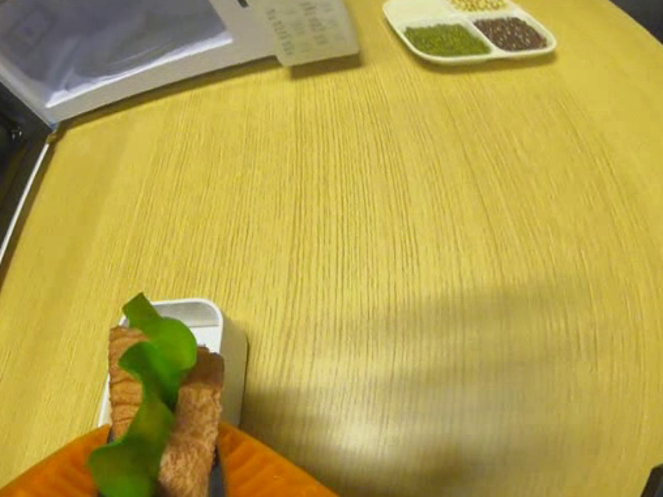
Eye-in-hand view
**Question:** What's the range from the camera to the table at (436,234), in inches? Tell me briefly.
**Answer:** Maybe 10.7 inches.

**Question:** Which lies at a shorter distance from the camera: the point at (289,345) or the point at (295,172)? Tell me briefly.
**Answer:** The point at (289,345), by the look of it.

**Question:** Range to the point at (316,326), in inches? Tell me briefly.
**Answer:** Maybe 9.9 inches.

